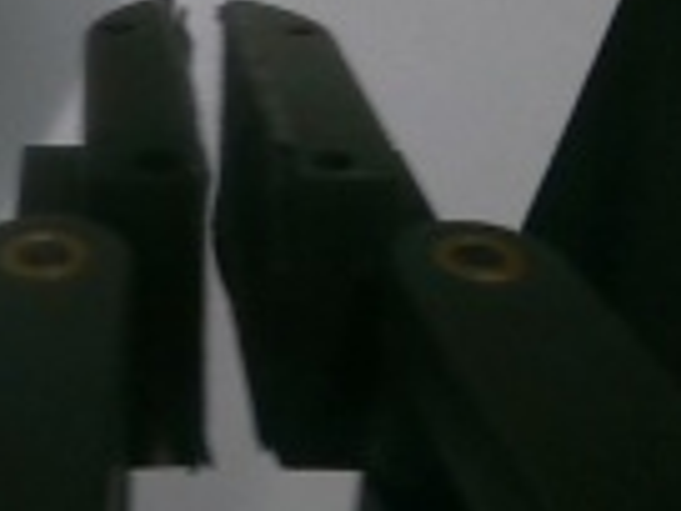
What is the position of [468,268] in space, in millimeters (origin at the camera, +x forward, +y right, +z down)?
(80, 8, 1)

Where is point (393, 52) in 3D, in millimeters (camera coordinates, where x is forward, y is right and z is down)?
(185, 8, -34)

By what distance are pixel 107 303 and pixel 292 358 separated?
20 mm

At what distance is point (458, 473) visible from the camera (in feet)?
0.232

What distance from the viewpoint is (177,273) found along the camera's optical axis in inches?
3.39

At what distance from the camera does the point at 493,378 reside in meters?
0.070

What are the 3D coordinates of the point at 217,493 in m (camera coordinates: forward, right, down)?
(0.163, -0.018, 0.034)

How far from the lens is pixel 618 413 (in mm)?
68

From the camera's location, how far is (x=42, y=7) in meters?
0.160

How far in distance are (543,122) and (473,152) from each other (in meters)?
0.015

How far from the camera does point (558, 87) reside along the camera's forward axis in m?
0.197

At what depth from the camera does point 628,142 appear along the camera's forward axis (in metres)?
0.258

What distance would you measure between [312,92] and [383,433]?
3.1cm

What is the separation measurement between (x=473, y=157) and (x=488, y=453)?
126 mm

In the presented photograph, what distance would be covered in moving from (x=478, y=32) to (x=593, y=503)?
0.141 m

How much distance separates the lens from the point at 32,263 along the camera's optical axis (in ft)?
0.252

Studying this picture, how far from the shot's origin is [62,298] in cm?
7.2
